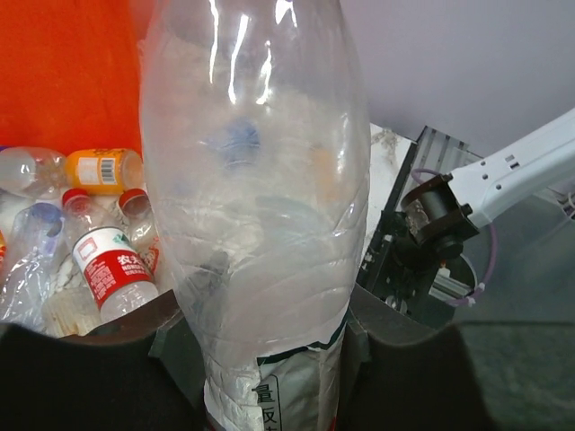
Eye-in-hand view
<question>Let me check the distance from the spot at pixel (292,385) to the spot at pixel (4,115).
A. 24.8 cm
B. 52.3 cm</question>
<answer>B.</answer>
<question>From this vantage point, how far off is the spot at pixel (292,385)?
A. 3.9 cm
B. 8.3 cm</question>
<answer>B.</answer>
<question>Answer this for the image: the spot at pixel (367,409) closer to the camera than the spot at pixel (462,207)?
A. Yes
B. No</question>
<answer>A.</answer>
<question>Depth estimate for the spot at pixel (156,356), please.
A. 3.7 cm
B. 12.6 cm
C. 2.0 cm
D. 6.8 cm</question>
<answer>D.</answer>
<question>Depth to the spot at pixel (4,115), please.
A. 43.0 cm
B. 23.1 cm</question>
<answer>A.</answer>
